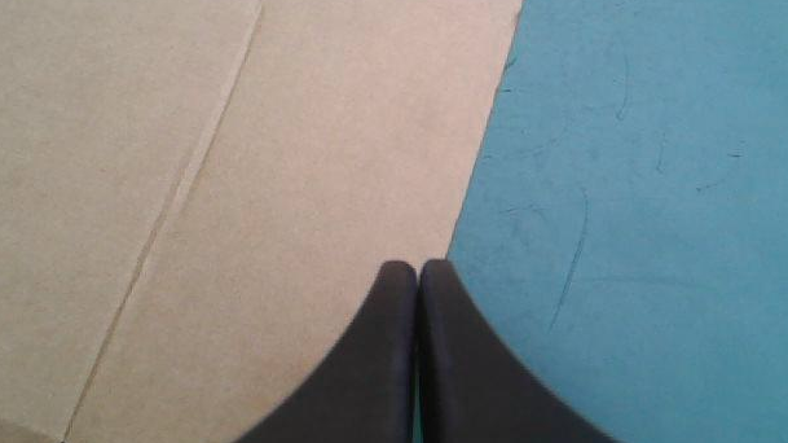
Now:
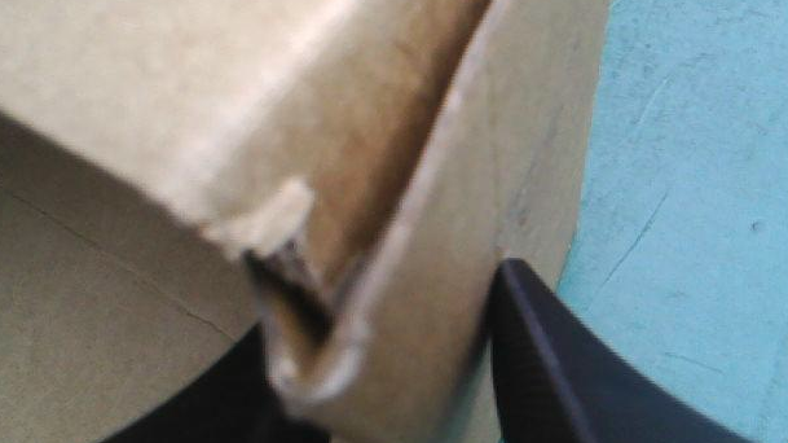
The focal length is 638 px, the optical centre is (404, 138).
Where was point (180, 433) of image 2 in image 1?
on the gripper
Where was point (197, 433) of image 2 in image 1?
on the gripper
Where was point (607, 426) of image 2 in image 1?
on the gripper
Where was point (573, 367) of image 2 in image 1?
on the gripper
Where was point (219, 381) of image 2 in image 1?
on the gripper
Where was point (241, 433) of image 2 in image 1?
on the gripper
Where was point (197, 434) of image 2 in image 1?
on the gripper
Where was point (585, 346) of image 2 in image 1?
on the gripper
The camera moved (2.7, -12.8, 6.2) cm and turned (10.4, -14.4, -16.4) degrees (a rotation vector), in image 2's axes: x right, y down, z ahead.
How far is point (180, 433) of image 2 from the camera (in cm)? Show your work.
In image 1: it moves with the camera, so can't triangulate
Depth by eye ≈ 6.7 cm
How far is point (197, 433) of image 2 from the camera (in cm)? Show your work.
In image 1: it moves with the camera, so can't triangulate
Depth by eye ≈ 6.7 cm
